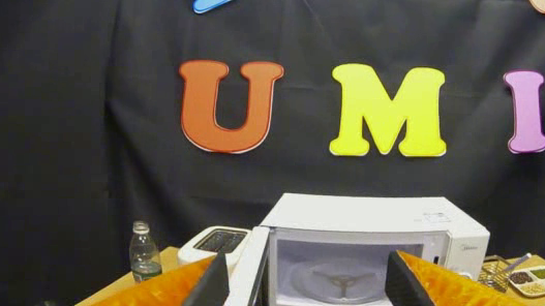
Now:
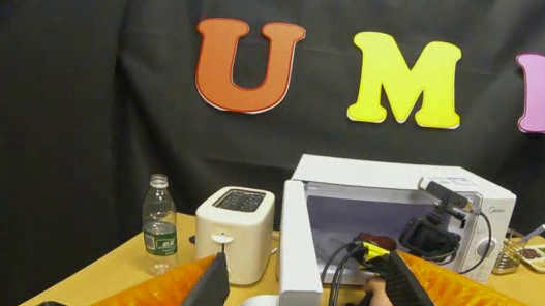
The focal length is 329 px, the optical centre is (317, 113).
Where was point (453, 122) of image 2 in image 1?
[439, 149]
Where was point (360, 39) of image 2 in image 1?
[339, 72]
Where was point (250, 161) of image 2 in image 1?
[239, 199]
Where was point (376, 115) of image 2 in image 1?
[359, 148]
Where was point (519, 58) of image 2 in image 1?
[506, 77]
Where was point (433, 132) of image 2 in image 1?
[419, 161]
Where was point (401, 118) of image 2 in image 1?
[385, 149]
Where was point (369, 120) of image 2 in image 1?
[352, 153]
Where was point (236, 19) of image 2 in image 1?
[215, 60]
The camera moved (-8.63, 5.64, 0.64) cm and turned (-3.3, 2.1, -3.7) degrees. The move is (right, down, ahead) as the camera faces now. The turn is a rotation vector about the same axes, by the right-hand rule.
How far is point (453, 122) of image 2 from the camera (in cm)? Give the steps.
Same point in image 1: (439, 149)
Lens distortion: too large to triangulate
Depth: about 91.6 cm
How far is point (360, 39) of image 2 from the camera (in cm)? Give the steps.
Same point in image 1: (339, 72)
Lens distortion: too large to triangulate
Depth: about 92.8 cm
